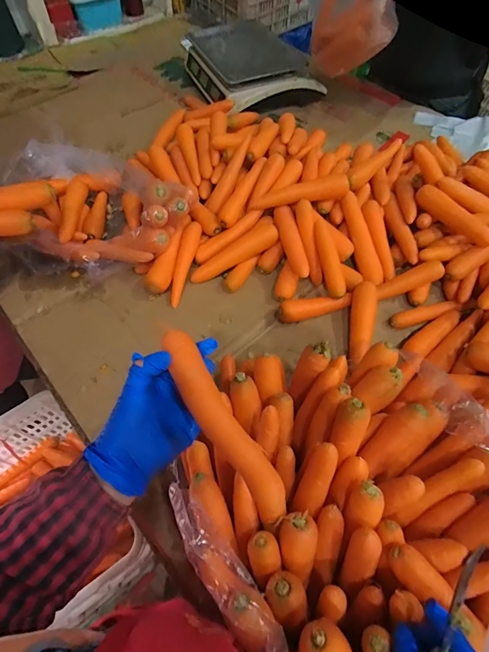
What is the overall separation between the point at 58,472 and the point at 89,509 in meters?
0.046

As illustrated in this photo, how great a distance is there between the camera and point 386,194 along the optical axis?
700 millimetres

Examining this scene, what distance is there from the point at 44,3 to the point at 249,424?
1561 mm

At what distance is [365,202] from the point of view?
2.296ft

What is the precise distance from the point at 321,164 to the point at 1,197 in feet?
1.906

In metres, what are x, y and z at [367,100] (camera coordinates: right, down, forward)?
(0.355, -0.653, 1.050)

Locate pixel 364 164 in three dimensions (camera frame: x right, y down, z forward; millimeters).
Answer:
(245, -331, 742)

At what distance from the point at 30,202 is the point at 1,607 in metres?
0.512

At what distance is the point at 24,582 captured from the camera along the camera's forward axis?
0.281m

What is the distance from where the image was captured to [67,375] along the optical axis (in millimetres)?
606

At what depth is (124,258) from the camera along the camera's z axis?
0.669 meters

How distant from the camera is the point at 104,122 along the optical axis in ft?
3.178

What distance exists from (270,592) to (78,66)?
1500mm

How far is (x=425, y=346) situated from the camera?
59.6 cm

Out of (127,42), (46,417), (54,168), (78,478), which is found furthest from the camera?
(127,42)

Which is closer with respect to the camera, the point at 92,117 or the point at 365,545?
the point at 365,545

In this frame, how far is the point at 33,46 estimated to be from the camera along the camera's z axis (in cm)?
124.2

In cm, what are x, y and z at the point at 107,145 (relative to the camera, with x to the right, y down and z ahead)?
(-35.4, -46.9, 93.7)

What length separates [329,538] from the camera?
0.383m

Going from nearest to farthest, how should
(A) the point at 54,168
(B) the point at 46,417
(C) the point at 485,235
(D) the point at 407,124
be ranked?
1. (C) the point at 485,235
2. (A) the point at 54,168
3. (B) the point at 46,417
4. (D) the point at 407,124

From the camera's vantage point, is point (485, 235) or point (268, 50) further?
point (268, 50)

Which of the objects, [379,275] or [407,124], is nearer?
[379,275]

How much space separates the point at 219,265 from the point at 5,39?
4.068 ft
